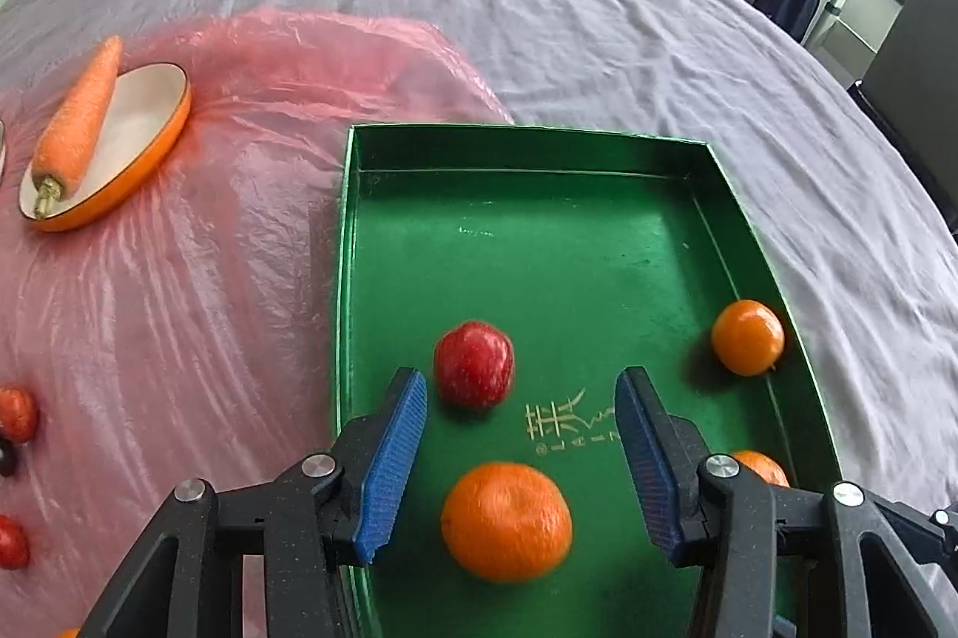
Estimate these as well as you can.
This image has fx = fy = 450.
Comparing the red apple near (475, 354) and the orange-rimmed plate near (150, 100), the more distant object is the orange-rimmed plate.
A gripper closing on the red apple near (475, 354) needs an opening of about 3.1 cm.
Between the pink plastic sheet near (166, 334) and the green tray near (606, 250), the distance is 23.3 cm.
